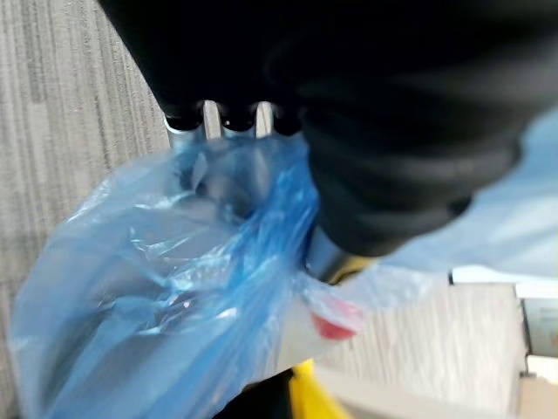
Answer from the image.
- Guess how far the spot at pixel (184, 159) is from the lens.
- 13.4 centimeters, roughly.
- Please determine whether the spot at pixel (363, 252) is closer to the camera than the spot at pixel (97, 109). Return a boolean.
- True
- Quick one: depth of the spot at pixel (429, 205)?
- I'd estimate 6.1 centimeters.
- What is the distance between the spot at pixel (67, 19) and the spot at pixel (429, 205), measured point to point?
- They're about 71.7 centimeters apart.
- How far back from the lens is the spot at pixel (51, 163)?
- 46.5 centimeters.
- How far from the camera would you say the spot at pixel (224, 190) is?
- 13.2 centimeters.
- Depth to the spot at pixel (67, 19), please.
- Approximately 49.4 centimeters.
